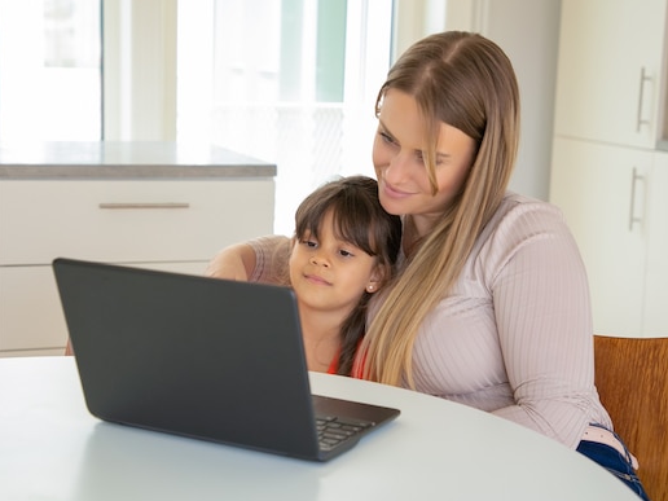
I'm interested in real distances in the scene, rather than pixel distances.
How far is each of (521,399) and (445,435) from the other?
12.5 inches

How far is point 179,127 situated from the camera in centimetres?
388

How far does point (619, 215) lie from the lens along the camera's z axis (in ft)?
11.6

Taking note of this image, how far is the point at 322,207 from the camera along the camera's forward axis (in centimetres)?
174

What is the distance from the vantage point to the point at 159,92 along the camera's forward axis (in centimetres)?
369

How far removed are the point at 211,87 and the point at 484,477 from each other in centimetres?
293

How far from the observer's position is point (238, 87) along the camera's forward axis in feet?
12.9

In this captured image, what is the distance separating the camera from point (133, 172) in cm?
259

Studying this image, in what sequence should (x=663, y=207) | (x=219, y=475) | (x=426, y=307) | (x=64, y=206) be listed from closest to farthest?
1. (x=219, y=475)
2. (x=426, y=307)
3. (x=64, y=206)
4. (x=663, y=207)

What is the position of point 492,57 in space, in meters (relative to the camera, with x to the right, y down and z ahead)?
(0.23, -0.28, 1.65)

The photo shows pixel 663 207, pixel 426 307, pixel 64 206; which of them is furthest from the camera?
pixel 663 207

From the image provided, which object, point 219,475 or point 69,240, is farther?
point 69,240

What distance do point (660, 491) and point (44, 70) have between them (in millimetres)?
2657

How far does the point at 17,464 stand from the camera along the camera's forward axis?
1.10 meters

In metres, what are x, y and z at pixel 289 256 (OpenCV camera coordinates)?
(-0.08, 0.01, 1.95)

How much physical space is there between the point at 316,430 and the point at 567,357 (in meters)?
0.52

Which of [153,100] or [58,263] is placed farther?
[153,100]

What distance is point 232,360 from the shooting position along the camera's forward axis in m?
1.08

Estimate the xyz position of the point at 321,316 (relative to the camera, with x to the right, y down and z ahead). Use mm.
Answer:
(-19, 102, 1782)

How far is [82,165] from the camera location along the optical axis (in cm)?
254

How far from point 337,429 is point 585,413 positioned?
430 millimetres

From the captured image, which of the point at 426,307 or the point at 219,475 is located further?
the point at 426,307

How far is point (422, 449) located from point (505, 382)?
452mm
